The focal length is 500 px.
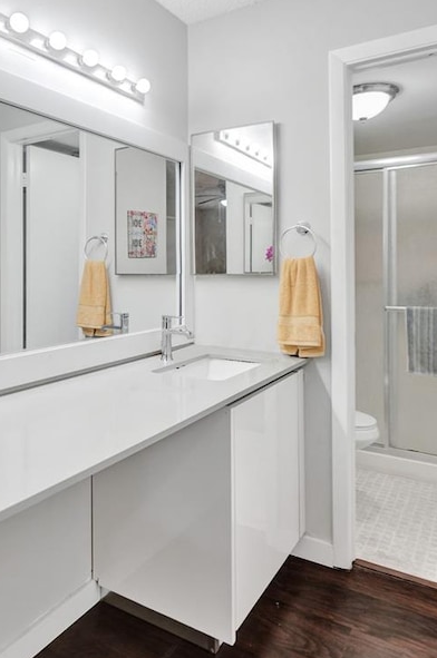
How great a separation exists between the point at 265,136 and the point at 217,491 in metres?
1.46

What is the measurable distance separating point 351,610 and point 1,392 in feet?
4.78

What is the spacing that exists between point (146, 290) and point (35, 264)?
2.07 feet

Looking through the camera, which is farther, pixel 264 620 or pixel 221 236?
pixel 221 236

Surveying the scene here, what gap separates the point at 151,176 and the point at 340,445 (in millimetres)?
1392

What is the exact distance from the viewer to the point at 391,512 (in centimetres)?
270

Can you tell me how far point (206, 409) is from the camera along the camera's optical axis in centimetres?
142

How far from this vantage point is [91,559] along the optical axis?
1882mm

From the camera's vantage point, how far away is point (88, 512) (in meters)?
1.85

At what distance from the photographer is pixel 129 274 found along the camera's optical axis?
6.72ft

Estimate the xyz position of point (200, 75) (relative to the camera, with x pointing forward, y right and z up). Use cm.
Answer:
(229, -9, 124)

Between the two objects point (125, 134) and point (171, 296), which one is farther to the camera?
point (171, 296)

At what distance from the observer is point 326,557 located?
2.23 meters

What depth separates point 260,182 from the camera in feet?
7.11

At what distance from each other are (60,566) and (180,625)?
17.7 inches

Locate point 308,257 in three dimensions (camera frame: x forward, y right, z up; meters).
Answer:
(2.05, 0.36, 0.30)

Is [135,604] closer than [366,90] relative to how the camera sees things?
Yes

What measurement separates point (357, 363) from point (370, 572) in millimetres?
1551

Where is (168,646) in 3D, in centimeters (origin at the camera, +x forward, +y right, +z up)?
(176, -17, -103)

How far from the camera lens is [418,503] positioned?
9.18 ft

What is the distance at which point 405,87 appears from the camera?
252 cm
